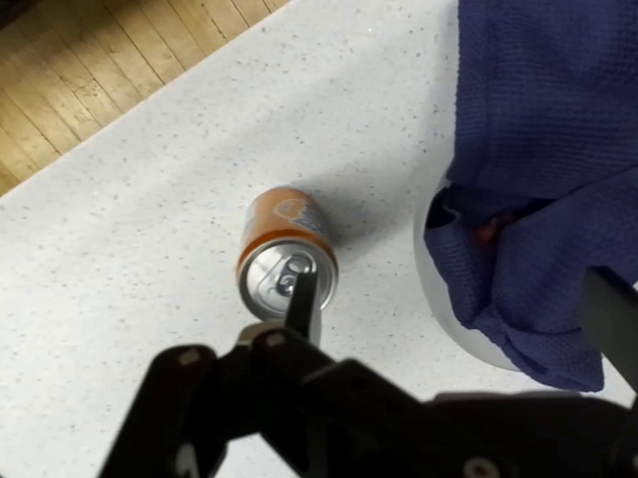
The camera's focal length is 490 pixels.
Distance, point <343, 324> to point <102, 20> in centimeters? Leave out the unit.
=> 97.1
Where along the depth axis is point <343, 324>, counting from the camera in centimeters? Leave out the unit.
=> 40.1
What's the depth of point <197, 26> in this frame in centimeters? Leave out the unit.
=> 107.6
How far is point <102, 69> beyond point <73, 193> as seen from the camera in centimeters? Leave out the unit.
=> 75.0
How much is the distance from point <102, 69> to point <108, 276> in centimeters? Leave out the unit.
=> 88.5
